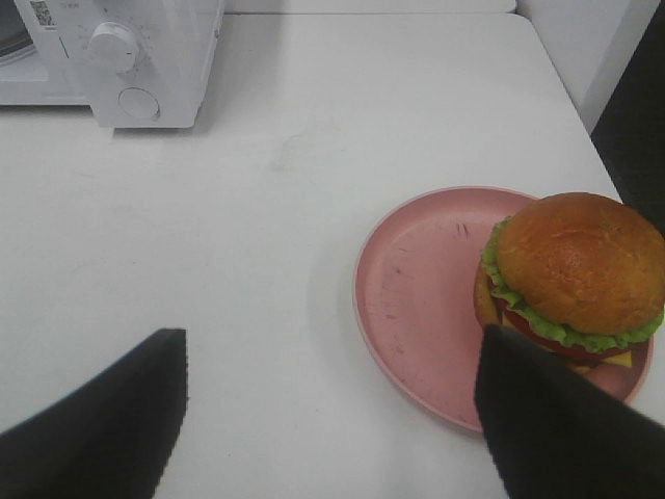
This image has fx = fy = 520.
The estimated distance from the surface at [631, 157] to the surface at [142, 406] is 1651 mm.
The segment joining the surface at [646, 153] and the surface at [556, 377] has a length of 1644 mm.
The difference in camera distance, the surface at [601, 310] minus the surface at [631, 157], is -1179 mm.
